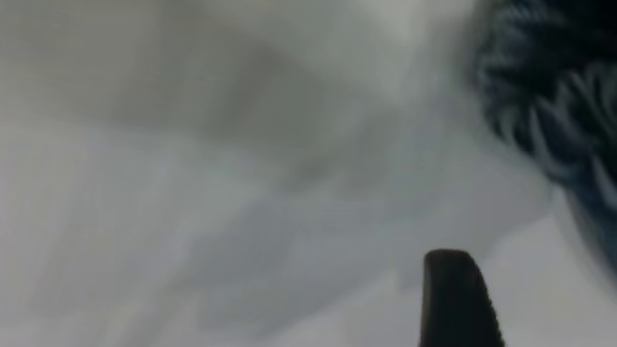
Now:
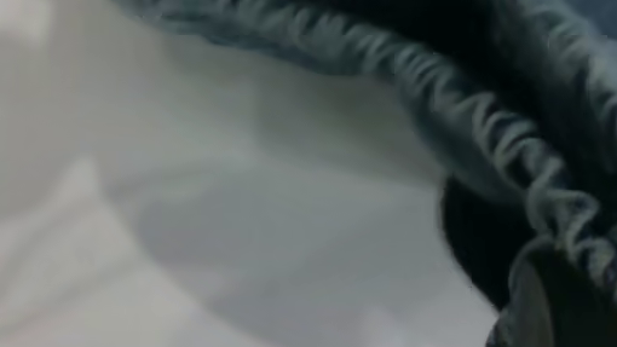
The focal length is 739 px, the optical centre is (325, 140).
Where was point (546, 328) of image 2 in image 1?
on the gripper
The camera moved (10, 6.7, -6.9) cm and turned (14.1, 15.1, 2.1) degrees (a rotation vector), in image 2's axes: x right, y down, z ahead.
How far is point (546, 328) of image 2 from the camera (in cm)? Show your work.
Same point in image 1: it moves with the camera, so can't triangulate
Depth by eye ≈ 10.4 cm
